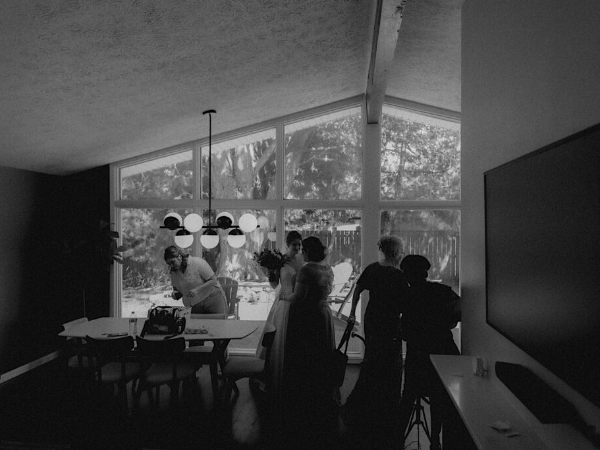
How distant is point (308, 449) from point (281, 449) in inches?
8.5

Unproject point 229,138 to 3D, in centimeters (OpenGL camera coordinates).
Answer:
(-103, 127, -621)

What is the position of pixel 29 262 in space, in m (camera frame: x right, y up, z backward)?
(-3.47, -0.48, -5.54)

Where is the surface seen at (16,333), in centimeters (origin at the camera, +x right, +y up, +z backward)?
(-350, -134, -533)

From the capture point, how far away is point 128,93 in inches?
150

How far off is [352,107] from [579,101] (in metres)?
4.69

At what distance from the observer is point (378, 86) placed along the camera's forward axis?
4.34 metres

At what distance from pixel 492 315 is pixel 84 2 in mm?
2902

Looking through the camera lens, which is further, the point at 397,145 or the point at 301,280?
the point at 397,145

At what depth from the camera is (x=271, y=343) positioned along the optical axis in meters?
4.16

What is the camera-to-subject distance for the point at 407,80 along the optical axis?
5.01 meters

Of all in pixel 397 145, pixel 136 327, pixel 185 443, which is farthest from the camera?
pixel 397 145

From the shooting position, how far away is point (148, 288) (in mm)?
6310

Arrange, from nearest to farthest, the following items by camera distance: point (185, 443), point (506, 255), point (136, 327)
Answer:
point (506, 255), point (185, 443), point (136, 327)

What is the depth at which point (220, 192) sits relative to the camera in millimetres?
6219

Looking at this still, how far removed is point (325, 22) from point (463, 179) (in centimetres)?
170

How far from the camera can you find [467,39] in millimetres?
3048

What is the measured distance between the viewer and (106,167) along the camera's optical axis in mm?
6315

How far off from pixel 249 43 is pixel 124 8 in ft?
3.75

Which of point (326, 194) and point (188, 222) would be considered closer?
point (188, 222)

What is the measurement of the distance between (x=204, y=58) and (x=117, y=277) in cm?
410

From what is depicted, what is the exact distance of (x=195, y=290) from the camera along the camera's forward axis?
16.3ft

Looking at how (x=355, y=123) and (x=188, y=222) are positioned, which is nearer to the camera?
(x=188, y=222)
